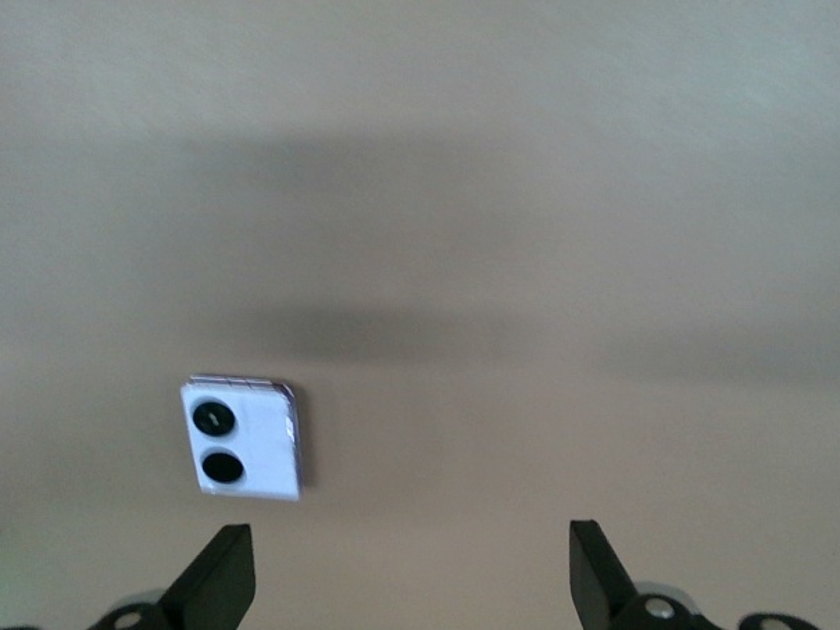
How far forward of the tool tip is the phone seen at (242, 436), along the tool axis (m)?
Estimated 0.19m.
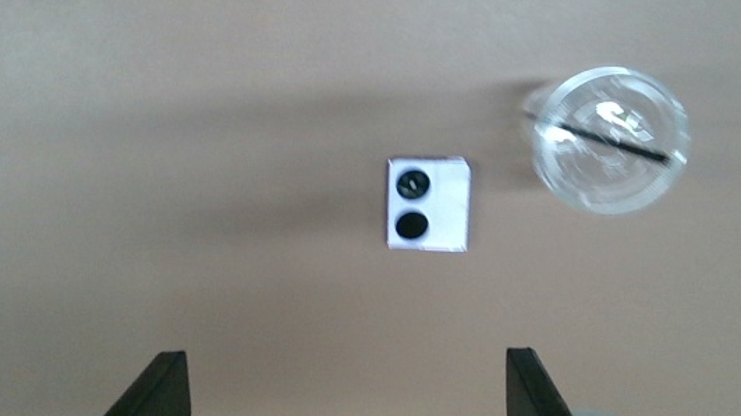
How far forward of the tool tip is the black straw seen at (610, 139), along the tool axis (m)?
Estimated 0.19m.
